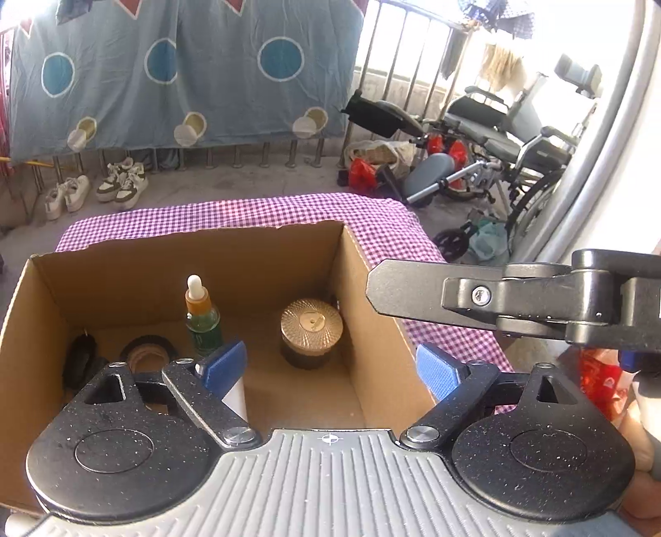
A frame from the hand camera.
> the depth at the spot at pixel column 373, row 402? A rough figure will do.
About 9in
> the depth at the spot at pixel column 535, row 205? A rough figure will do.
About 39in
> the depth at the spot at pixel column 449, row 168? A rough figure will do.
About 36in
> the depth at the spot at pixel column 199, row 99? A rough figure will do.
About 44in
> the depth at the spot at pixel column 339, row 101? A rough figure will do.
About 52in
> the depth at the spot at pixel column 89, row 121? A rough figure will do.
About 37in
